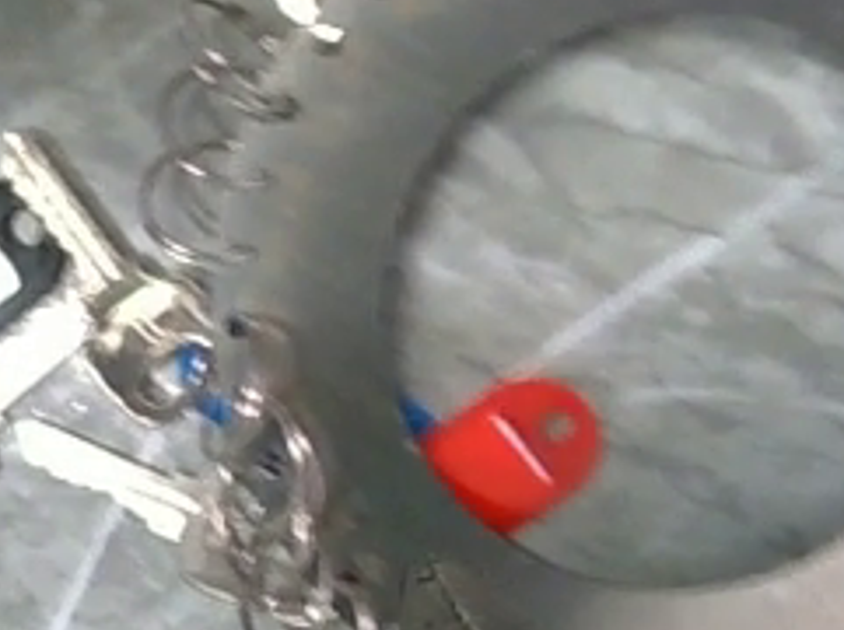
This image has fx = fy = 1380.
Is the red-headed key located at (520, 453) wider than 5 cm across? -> Nope.
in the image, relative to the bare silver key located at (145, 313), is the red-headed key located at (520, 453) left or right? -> Right.
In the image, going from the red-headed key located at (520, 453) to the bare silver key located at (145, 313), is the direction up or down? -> Up.
